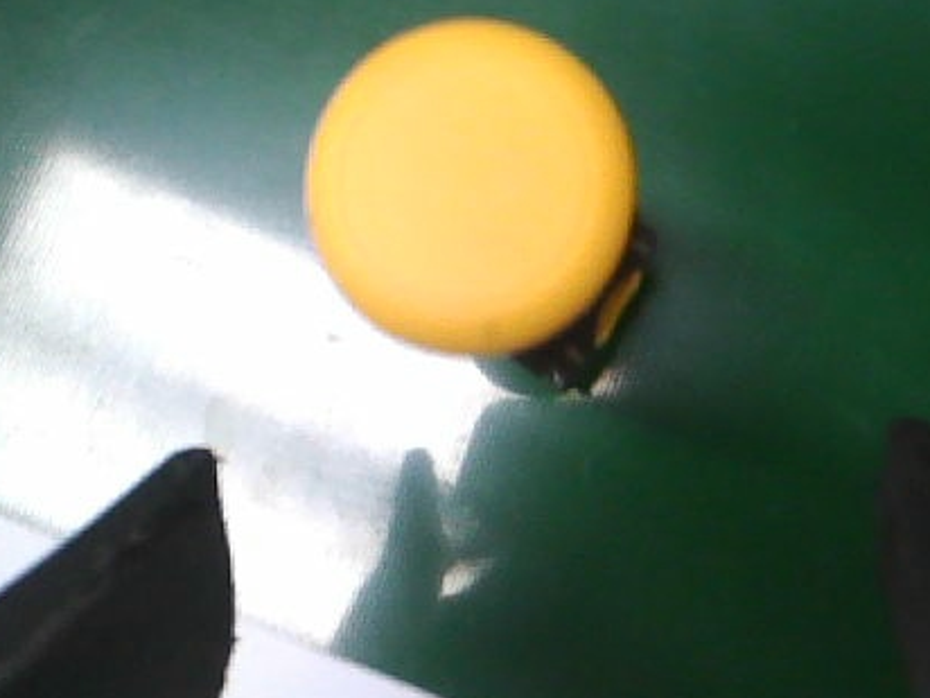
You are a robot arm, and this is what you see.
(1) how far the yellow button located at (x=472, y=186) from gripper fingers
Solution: 37 mm.
